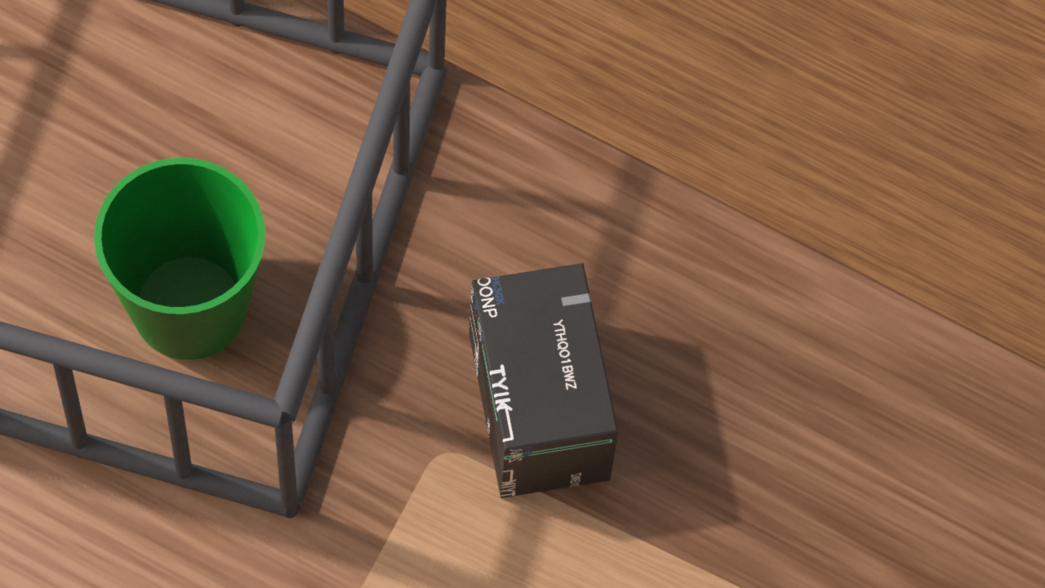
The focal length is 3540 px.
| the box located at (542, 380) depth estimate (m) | 1.46 |
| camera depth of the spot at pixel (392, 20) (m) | 2.40 |
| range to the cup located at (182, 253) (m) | 1.53 |
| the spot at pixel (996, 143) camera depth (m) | 2.38 |
